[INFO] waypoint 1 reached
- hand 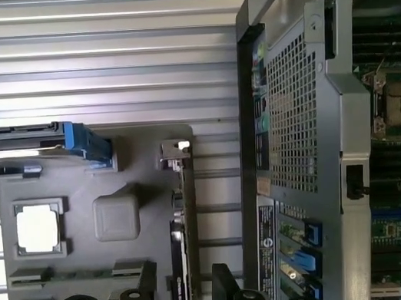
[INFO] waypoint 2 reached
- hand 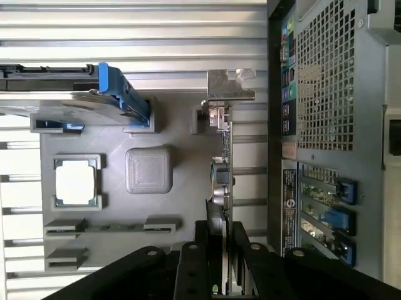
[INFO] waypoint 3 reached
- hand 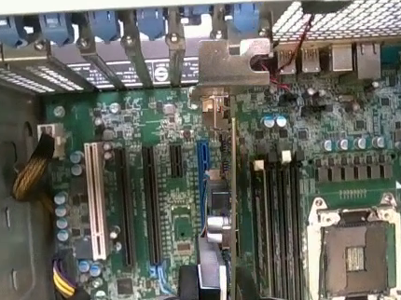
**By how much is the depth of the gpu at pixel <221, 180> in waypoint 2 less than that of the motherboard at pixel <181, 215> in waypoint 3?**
5.4in

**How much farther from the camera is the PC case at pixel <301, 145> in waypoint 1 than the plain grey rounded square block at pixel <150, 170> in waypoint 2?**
2.5in

